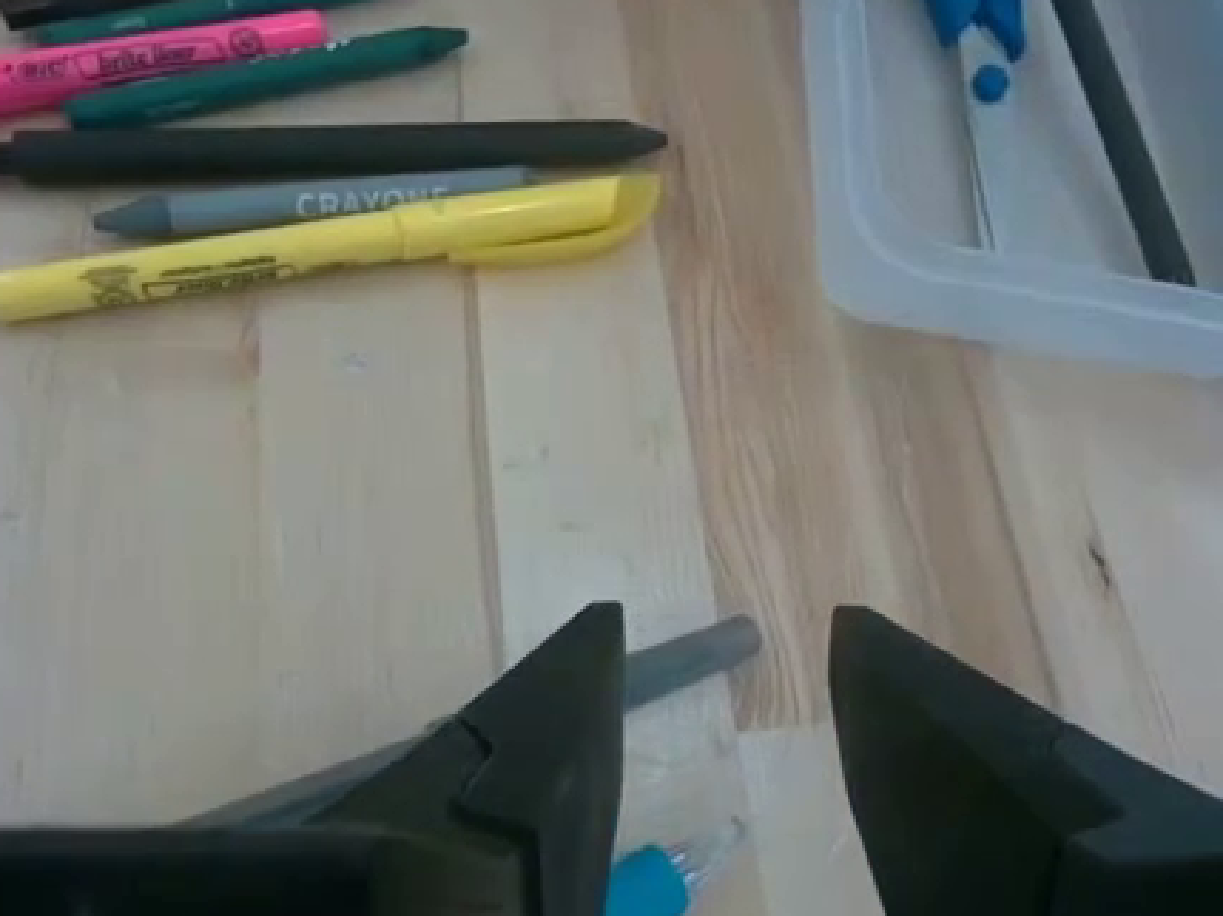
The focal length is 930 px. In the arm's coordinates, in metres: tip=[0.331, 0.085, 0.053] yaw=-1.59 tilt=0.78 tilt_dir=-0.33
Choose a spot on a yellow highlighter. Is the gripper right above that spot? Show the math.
Yellow highlighter: pixel (314, 248)
Where the gripper would land: (589, 718)
Error right in the image ≈ -0.060 m
Error up in the image ≈ 0.089 m
Image right, in the arm's axes = (cos(yaw), sin(yaw)) = (cos(-1.59), sin(-1.59)) = (-0.019, -1.000)
Image up, in the arm's axes = (-sin(yaw), cos(yaw)) = (1.000, -0.019)
Move = error right × image right + error up × image up = -0.060 × (-0.019, -1.000) + 0.089 × (1.000, -0.019) = (0.090, 0.058) m
Target = tip + move = (0.331, 0.085) + (0.090, 0.058) = (0.421, 0.143) m
Distance to move = √(0.090² + 0.058²) = 0.107 m
Lined up (within 0.02 m)? 0.107 ≥ 0.02, so no
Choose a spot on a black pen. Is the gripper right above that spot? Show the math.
Black pen: pixel (314, 157)
Where the gripper would land: (589, 718)
Error right in the image ≈ -0.063 m
Error up in the image ≈ 0.115 m
Image right, in the arm's axes = (cos(yaw), sin(yaw)) = (cos(-1.59), sin(-1.59)) = (-0.019, -1.000)
Image up, in the arm's axes = (-sin(yaw), cos(yaw)) = (1.000, -0.019)
Move = error right × image right + error up × image up = -0.063 × (-0.019, -1.000) + 0.115 × (1.000, -0.019) = (0.116, 0.061) m
Target = tip + move = (0.331, 0.085) + (0.116, 0.061) = (0.447, 0.146) m
Distance to move = √(0.116² + 0.061²) = 0.131 m
Lined up (within 0.02 m)? 0.131 ≥ 0.02, so no
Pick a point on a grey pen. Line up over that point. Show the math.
Grey pen: pixel (686, 661)
Where the gripper would land: (589, 718)
Error right in the image ≈ 0.019 m
Error up in the image ≈ 0.011 m
Image right, in the arm's axes = (cos(yaw), sin(yaw)) = (cos(-1.59), sin(-1.59)) = (-0.019, -1.000)
Image up, in the arm's axes = (-sin(yaw), cos(yaw)) = (1.000, -0.019)
Move = error right × image right + error up × image up = 0.019 × (-0.019, -1.000) + 0.011 × (1.000, -0.019) = (0.011, -0.019) m
Target = tip + move = (0.331, 0.085) + (0.011, -0.019) = (0.342, 0.066) m
Distance to move = √(0.011² + (-0.019)²) = 0.022 m
Lined up to begin with (within 0.02 m)? 0.022 ≥ 0.02, so no
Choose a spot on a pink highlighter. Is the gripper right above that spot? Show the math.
Pink highlighter: pixel (12, 103)
Where the gripper would land: (589, 718)
Error right in the image ≈ -0.119 m
Error up in the image ≈ 0.113 m
Image right, in the arm's axes = (cos(yaw), sin(yaw)) = (cos(-1.59), sin(-1.59)) = (-0.019, -1.000)
Image up, in the arm's axes = (-sin(yaw), cos(yaw)) = (1.000, -0.019)
Move = error right × image right + error up × image up = -0.119 × (-0.019, -1.000) + 0.113 × (1.000, -0.019) = (0.115, 0.117) m
Target = tip + move = (0.331, 0.085) + (0.115, 0.117) = (0.446, 0.202) m
Distance to move = √(0.115² + 0.117²) = 0.164 m
Lined up (within 0.02 m)? 0.164 ≥ 0.02, so no
